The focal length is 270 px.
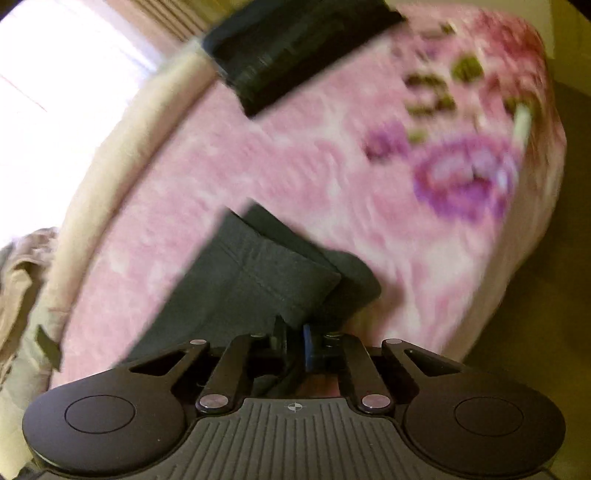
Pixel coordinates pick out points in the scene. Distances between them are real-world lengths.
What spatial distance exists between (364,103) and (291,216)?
0.172m

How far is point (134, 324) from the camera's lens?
0.398 meters

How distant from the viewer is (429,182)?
20.7 cm

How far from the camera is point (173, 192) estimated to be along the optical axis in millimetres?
487

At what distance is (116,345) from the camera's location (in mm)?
414

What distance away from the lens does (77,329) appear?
0.577m

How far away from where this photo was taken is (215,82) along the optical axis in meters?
0.674

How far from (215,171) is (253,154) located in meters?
0.080

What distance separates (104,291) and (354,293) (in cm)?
58.7

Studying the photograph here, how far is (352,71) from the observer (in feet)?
1.102

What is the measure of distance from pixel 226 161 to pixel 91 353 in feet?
1.686

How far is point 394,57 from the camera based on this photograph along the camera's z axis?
0.302m

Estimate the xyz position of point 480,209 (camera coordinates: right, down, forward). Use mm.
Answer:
(152, -37, 176)

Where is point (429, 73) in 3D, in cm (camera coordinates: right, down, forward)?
(17.8, -23.0, 25.4)

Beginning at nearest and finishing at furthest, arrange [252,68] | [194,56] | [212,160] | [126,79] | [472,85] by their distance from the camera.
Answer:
[472,85] < [252,68] < [212,160] < [194,56] < [126,79]

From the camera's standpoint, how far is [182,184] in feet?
1.569

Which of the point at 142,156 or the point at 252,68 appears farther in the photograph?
the point at 142,156

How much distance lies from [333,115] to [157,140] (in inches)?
22.32

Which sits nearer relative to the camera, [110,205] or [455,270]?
[455,270]

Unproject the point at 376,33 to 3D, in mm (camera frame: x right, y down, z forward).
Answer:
(155, -389, 343)

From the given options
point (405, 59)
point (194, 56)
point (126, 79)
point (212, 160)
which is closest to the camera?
point (405, 59)

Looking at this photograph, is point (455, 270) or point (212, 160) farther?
point (212, 160)

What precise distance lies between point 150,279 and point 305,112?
0.352 metres
